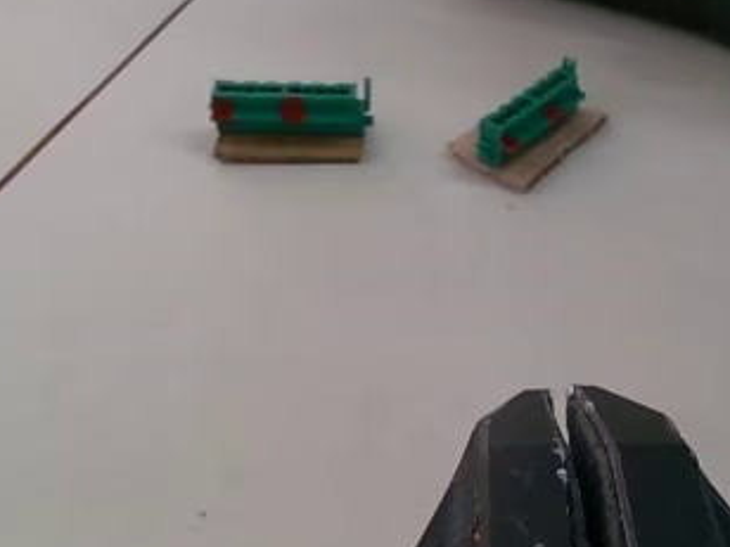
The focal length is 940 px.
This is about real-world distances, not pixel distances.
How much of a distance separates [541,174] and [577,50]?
81 millimetres

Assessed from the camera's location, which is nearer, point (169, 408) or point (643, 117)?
point (169, 408)

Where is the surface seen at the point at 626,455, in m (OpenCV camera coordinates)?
(0.021, 0.015, 0.073)

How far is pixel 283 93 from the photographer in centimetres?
28.1

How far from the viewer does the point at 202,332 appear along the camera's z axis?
0.760 feet

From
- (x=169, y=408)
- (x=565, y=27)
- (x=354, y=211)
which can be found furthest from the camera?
(x=565, y=27)

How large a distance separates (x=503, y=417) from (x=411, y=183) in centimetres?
19.9

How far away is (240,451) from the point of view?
20.5 centimetres

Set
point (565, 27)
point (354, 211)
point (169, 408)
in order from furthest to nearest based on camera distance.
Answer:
point (565, 27) → point (354, 211) → point (169, 408)

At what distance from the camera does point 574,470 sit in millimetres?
79

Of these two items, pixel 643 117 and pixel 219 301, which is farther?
pixel 643 117

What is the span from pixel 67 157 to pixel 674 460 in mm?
247

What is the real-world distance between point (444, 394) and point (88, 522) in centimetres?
8.1

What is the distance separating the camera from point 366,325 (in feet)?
0.765

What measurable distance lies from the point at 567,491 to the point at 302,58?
10.90 inches

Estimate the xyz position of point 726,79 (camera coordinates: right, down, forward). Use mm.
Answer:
(128, -69, 324)

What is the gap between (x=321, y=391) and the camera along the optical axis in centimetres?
21.7

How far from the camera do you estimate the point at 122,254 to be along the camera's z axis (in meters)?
0.254

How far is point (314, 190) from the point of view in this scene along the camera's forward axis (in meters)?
0.274

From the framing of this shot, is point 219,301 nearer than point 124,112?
Yes

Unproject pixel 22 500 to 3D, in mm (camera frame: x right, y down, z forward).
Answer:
(-70, 47, 198)

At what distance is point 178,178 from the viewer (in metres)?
0.279
